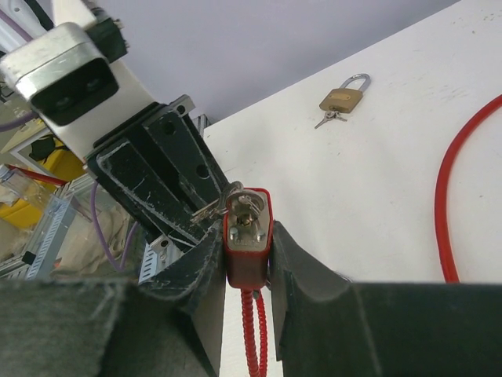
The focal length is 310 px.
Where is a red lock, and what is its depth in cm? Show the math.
Position in the image: (248, 229)
Edges: (248, 188), (248, 290)
Size in the image = 290 − 188 = 102 px
Real size ≈ 4.4 cm
Depth = focal length × real size ÷ size in the image = 310 × 4.4 ÷ 102 = 13.4 cm
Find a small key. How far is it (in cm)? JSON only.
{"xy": [330, 115], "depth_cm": 57.5}
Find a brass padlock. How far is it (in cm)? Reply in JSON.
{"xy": [342, 98], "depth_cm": 57.5}
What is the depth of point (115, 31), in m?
0.155
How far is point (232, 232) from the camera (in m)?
0.122
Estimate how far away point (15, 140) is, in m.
2.041
